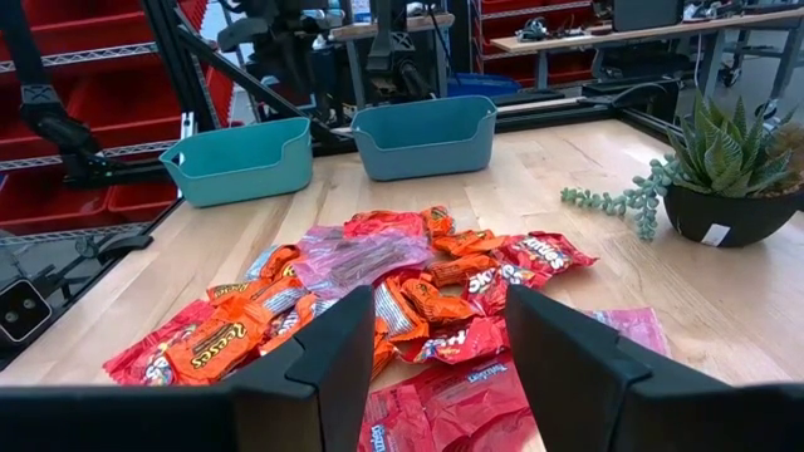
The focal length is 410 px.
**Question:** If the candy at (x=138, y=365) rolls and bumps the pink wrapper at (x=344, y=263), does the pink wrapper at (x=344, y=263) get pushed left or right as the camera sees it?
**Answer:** Right.

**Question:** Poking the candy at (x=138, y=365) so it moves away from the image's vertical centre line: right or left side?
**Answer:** Right.

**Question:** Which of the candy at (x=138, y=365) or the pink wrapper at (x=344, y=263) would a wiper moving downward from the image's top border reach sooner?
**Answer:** The pink wrapper.

